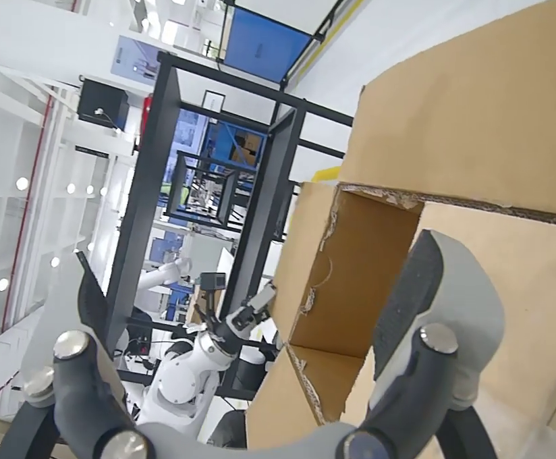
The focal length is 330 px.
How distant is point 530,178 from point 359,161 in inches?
8.06

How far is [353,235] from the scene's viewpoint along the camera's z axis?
0.44 meters

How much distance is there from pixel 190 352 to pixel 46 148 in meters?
4.84

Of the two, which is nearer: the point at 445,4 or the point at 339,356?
the point at 339,356

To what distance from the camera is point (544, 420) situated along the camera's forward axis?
0.14 meters

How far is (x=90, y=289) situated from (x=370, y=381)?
21.9 centimetres

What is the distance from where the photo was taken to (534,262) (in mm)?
158

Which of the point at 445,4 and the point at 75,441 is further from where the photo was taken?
the point at 445,4

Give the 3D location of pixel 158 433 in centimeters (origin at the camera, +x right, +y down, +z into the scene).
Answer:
(-2.3, 3.9, 6.2)

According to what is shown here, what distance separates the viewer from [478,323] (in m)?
0.08

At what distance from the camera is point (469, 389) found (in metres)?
0.08

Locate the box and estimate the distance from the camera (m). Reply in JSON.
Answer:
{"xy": [515, 133], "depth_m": 0.178}

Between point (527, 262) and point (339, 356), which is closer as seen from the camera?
point (527, 262)

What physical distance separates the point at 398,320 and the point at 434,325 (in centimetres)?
1.2

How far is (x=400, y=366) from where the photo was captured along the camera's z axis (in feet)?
0.24

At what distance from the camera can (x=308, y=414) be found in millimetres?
338

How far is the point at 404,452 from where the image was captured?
61mm

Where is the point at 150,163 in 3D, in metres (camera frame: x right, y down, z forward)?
(-0.317, -0.152, 0.783)
